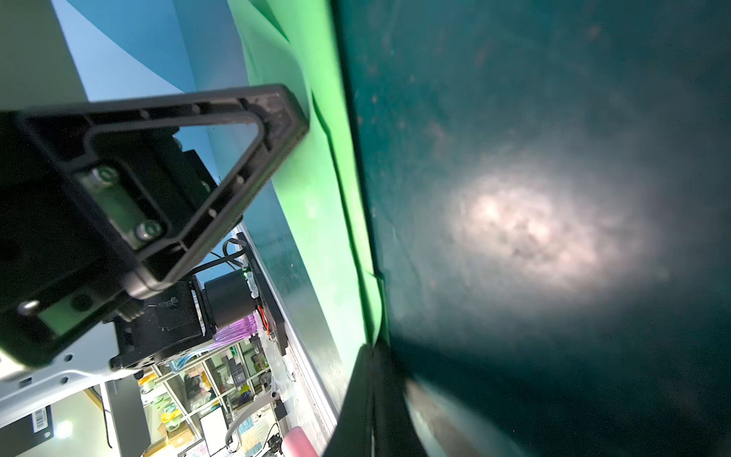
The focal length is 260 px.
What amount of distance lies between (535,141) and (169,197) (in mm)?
111

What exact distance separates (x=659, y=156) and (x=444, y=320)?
0.048 m

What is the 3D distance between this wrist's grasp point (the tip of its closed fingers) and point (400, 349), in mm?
18

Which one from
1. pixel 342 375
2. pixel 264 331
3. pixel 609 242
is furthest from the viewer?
pixel 264 331

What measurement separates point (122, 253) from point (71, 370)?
0.269m

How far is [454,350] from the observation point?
0.063m

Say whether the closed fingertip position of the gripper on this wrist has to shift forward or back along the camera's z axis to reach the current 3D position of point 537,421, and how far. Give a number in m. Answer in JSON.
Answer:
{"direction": "back", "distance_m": 0.046}

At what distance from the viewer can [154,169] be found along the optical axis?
0.300 ft

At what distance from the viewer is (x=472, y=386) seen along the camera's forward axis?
61 mm

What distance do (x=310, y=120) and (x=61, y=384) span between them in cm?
34.3

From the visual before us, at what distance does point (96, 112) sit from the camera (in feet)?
0.256

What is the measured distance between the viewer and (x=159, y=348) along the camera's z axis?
27.1 cm

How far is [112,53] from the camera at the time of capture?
40.2 cm

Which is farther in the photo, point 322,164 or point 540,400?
point 322,164

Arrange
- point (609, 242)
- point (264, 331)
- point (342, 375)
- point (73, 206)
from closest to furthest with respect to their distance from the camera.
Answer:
point (609, 242) < point (73, 206) < point (342, 375) < point (264, 331)

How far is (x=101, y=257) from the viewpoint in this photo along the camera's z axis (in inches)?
3.40

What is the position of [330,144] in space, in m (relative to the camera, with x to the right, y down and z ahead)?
(-0.012, -0.020, 0.081)

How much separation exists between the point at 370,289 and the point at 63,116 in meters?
0.105

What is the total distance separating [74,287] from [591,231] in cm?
13.9

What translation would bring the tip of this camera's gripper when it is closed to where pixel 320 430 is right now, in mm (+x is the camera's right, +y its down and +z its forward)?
(-45, 151, 160)

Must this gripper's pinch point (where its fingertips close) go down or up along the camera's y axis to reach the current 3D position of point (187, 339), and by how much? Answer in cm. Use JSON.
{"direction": "down", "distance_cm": 8.5}

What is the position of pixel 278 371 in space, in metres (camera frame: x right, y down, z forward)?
(-0.146, 0.244, 0.424)

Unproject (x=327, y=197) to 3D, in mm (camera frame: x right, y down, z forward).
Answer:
(-14, -5, 91)

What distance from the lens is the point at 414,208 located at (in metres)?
0.062

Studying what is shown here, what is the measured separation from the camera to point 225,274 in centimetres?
36.3

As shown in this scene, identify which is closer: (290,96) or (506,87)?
(506,87)

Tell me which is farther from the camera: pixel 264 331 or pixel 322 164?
pixel 264 331
